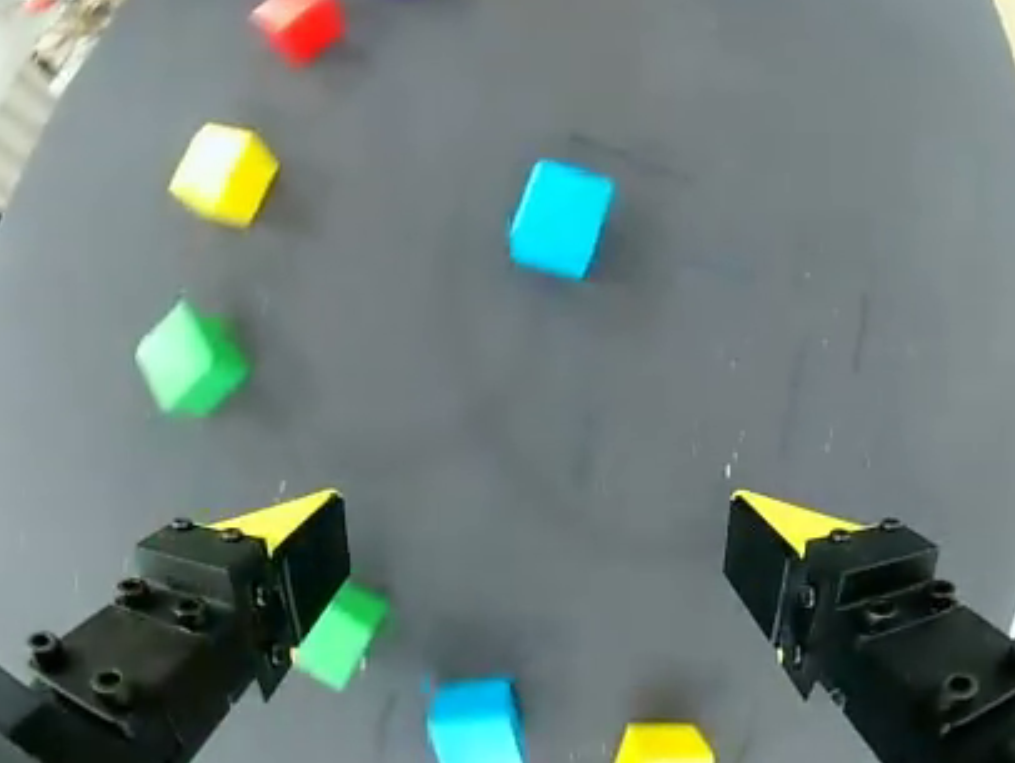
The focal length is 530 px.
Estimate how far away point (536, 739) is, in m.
0.168
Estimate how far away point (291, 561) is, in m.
0.078
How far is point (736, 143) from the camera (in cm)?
23.2
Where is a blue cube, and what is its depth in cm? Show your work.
Location: (561, 221)
Edges: (543, 271), (577, 166)
Size in the image = sqrt((577 - 543)^2 + (271 - 166)^2) = 110 px
True size ≈ 4.1 cm
Distance = focal length * true size / size in the image = 530 * 4.1 / 110 = 19.8 cm
